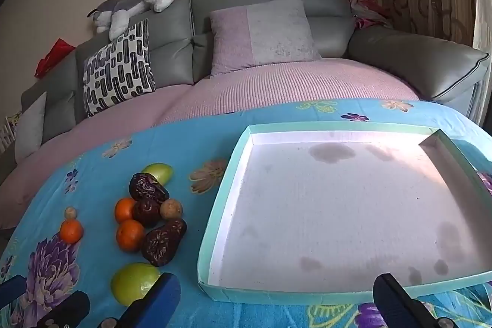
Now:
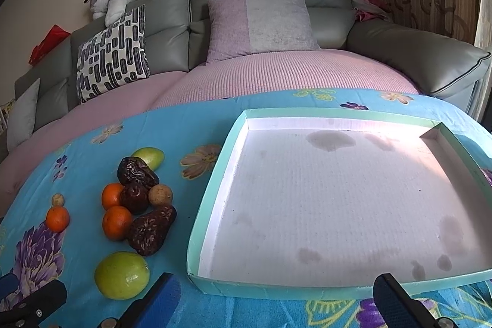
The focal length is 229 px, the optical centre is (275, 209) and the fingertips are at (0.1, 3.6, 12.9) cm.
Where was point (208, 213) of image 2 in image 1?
[217, 226]
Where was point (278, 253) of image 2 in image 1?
[282, 262]
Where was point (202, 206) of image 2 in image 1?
[210, 219]
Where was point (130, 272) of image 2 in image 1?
[145, 281]
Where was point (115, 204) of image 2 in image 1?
[128, 218]
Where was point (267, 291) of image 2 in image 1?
[271, 297]
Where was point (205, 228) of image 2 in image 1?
[214, 239]
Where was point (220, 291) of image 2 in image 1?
[229, 298]
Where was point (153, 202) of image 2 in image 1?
[164, 216]
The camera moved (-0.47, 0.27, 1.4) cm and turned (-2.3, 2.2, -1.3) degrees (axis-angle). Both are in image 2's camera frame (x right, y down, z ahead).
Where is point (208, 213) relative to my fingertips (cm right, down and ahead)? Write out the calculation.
In image 1: (217, 226)
Lens distortion: small
Corrected for the turn = (217, 226) rotated by (2.3, -2.2, 1.3) degrees = (207, 215)
Parallax in y = 215 − 213 = 2 px, too small to triangulate
Depth by eye ≈ 18.2 cm
Right of the camera = (x − centre x) × depth ÷ focal length = (208 − 275) × 18.2 ÷ 229 = -5.3 cm
Down from the camera = (y − centre y) × depth ÷ focal length = (213 − 209) × 18.2 ÷ 229 = 0.3 cm
From the fingertips = (right, down, depth) − fingertips = (-5.3, 0.3, 18.2) − (0.1, 3.6, 12.9) = (-5.4, -3.3, 5.3) cm
Between the fingers? no
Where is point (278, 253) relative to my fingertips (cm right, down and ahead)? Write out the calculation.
In image 1: (282, 262)
Lens distortion: small
Corrected for the turn = (282, 262) rotated by (2.3, -2.2, 1.3) degrees = (272, 252)
Parallax in x = 272 − 278 = -6 px, too small to triangulate
Depth by eye ≈ 17.6 cm
Right of the camera = (x − centre x) × depth ÷ focal length = (278 − 275) × 17.6 ÷ 229 = 0.2 cm
Down from the camera = (y − centre y) × depth ÷ focal length = (253 − 209) × 17.6 ÷ 229 = 3.4 cm
From the fingertips = (right, down, depth) − fingertips = (0.2, 3.4, 17.6) − (0.1, 3.6, 12.9) = (0.1, -0.2, 4.7) cm
Between the fingers? no
